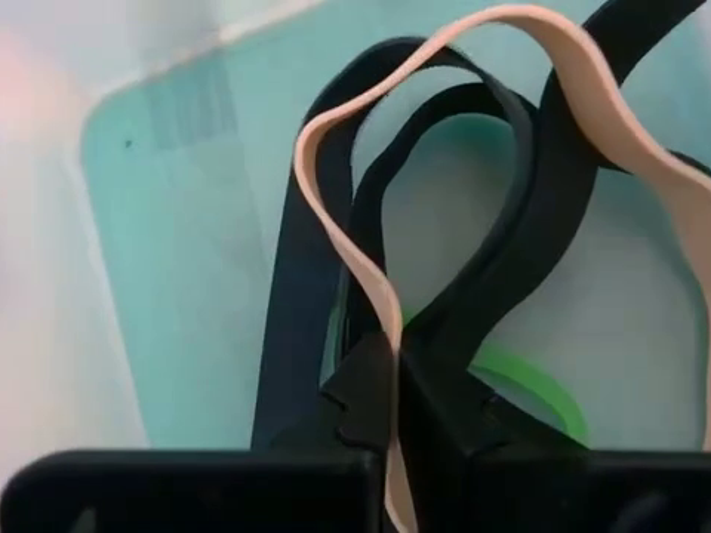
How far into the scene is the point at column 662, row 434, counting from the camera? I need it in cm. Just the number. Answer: 10.8
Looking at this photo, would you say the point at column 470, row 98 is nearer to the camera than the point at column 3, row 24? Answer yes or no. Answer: Yes.
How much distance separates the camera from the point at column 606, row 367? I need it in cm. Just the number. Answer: 11.1
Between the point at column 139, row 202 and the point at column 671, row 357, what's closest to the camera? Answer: point at column 671, row 357
